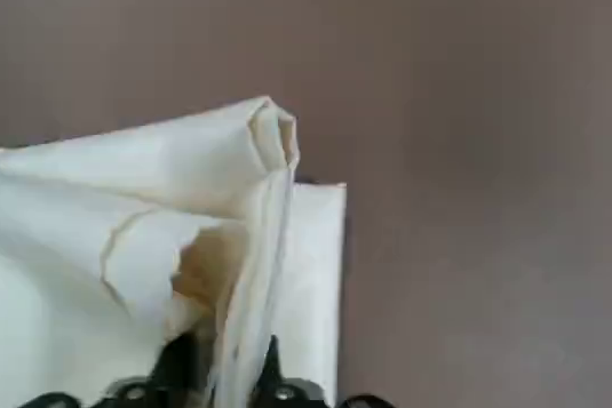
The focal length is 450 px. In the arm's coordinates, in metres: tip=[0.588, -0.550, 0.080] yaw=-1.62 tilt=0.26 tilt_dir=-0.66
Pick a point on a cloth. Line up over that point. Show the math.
Cloth: at (100, 245)
Going straight down, the gripper lands at: (224, 358)
Gap right in the picture ≈ -0.043 m
Gap up in the picture ≈ 0.040 m
Picture right, in the arm's axes = (cos(yaw), sin(yaw)) = (cos(-1.62), sin(-1.62)) = (-0.049, -0.999)
Picture up, in the arm's axes = (-sin(yaw), cos(yaw)) = (0.999, -0.049)
Move = gap right · picture right + gap up · picture up = -0.043 · (-0.049, -0.999) + 0.040 · (0.999, -0.049) = (0.042, 0.041) m
Target = tip + move = (0.588, -0.550) + (0.042, 0.041) = (0.630, -0.509) m
Length of the move = √(0.042² + 0.041²) = 0.059 m
Lined up already (within 0.02 m)? 0.059 ≥ 0.02, so no
